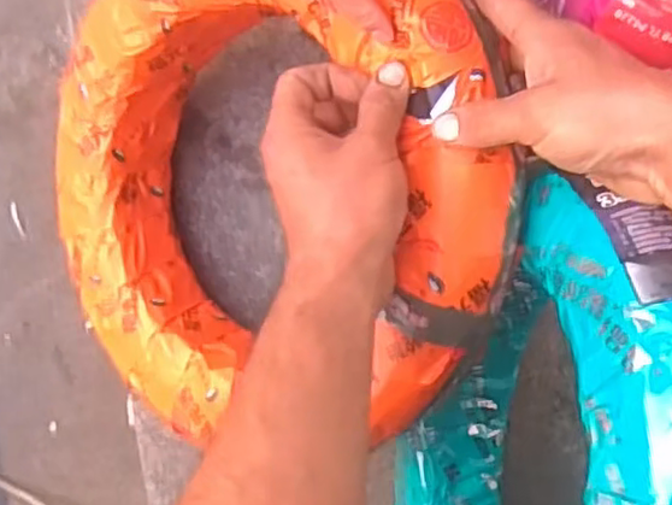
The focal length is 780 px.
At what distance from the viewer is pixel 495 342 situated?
1.982ft

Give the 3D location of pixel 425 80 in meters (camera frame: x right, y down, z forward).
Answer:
(0.049, -0.093, 0.424)

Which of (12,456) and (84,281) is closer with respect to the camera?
(84,281)

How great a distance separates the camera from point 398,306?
44.5 cm

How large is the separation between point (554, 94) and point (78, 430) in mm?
671

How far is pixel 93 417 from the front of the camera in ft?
2.776

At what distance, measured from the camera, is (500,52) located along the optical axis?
43.9cm

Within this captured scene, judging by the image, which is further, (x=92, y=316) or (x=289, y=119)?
(x=92, y=316)

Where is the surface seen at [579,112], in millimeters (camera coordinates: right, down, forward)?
(112, -64, 356)

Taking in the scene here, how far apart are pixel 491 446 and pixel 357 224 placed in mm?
311

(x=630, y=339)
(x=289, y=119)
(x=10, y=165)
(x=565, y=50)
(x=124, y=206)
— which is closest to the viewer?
(x=630, y=339)

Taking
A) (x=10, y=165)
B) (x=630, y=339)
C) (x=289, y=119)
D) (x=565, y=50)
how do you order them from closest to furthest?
1. (x=630, y=339)
2. (x=565, y=50)
3. (x=289, y=119)
4. (x=10, y=165)

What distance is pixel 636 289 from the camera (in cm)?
35.0

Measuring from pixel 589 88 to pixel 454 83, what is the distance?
3.24 inches

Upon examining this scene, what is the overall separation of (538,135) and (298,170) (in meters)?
0.122

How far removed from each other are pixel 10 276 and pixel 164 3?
0.430m

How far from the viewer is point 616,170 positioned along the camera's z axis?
0.365 metres

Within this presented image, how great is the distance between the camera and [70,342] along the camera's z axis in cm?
85.5

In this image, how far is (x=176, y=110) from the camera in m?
0.639

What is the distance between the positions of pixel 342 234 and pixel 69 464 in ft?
1.964

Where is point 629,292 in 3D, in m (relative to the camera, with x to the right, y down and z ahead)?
(0.134, 0.018, 0.352)

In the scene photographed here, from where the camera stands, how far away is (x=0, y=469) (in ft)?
2.809

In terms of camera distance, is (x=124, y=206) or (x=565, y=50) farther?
(x=124, y=206)
